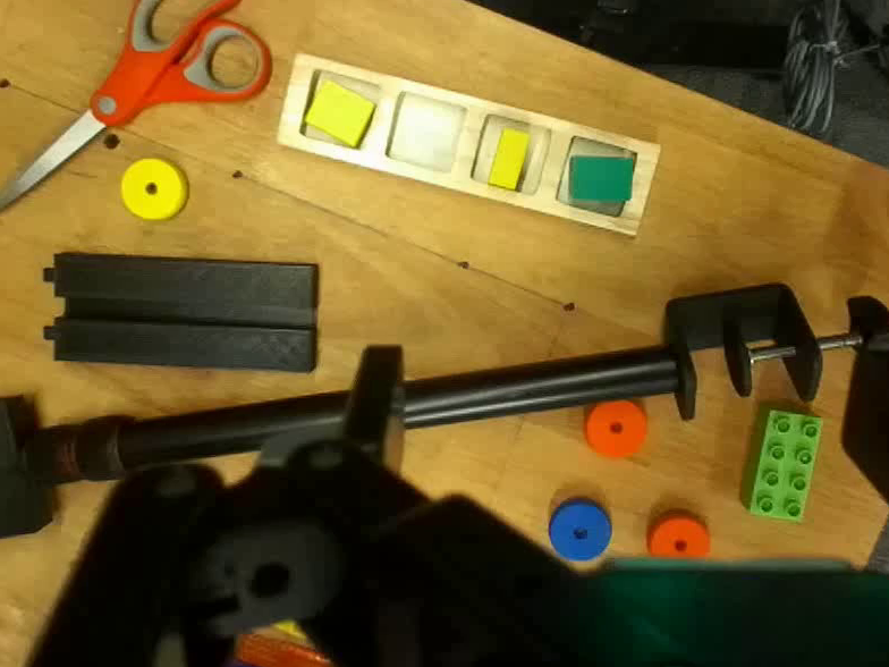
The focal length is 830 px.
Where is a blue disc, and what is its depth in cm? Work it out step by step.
Pixel: (577, 521)
Endpoints: (549, 529), (611, 529)
Size in the image = 611 - 549 = 62 px
Actual size ≈ 3.7 cm
Depth = focal length * actual size / size in the image = 830 * 3.7 / 62 = 49.5 cm
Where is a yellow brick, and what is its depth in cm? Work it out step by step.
Pixel: (340, 110)
Endpoints: (313, 100), (367, 126)
Size in the image = sqrt((367 - 313)^2 + (126 - 100)^2) = 60 px
Actual size ≈ 3.4 cm
Depth = focal length * actual size / size in the image = 830 * 3.4 / 60 = 47.0 cm
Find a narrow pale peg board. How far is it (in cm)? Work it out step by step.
Pixel: (451, 175)
Endpoints: (284, 97), (649, 190)
Size in the image = sqrt((649 - 284)^2 + (190 - 97)^2) = 377 px
Actual size ≈ 21.7 cm
Depth = focal length * actual size / size in the image = 830 * 21.7 / 377 = 47.8 cm
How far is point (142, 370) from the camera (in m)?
0.51
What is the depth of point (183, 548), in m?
0.10
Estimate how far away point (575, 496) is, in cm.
50.8
